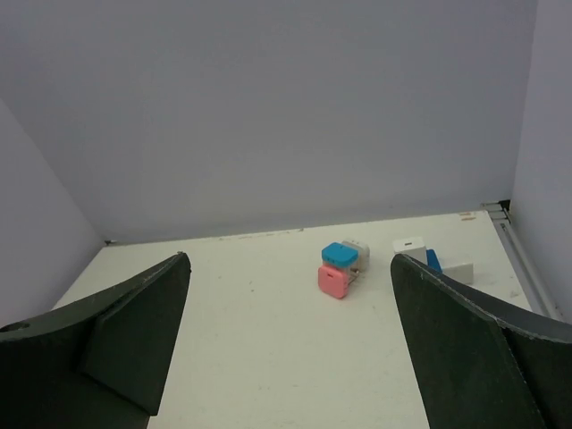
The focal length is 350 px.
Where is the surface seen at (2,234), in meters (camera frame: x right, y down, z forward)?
(-0.712, 0.035, 0.850)

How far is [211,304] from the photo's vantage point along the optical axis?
0.79 m

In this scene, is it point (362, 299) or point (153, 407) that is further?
point (362, 299)

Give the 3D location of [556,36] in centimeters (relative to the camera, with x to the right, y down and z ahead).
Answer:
(42.0, -29.3, 55.4)

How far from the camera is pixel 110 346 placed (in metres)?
0.09

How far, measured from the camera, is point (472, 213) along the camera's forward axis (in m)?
0.81

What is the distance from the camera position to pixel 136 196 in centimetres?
100.0

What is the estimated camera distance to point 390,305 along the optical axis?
671 mm

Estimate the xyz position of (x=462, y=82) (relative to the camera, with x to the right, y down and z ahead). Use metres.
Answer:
(0.334, -0.271, 0.688)

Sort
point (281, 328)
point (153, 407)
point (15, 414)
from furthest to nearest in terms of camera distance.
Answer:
1. point (281, 328)
2. point (153, 407)
3. point (15, 414)

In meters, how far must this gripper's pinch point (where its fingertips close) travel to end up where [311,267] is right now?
0.66

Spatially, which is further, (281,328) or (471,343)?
(281,328)

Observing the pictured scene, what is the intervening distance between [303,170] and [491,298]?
0.78m

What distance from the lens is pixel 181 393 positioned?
627mm

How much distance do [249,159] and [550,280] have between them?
2.200 feet

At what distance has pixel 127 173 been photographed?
0.96 metres

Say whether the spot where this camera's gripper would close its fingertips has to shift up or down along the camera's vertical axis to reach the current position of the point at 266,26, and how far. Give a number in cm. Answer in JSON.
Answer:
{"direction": "up", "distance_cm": 39.4}

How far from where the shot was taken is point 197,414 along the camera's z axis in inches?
23.21

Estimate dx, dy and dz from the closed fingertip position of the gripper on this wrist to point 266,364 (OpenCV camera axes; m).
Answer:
(-0.046, 0.243, 0.485)

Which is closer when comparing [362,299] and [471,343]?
[471,343]

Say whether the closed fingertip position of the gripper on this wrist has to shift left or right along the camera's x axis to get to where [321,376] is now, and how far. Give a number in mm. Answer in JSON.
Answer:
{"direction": "right", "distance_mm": 49}

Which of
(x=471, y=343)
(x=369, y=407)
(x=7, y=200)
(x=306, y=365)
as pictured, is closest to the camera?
(x=471, y=343)

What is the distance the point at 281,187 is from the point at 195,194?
0.24m

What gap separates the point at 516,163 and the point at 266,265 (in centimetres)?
60.9

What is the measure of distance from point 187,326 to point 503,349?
0.76m

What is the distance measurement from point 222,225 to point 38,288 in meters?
0.51

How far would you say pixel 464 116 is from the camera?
0.73 m
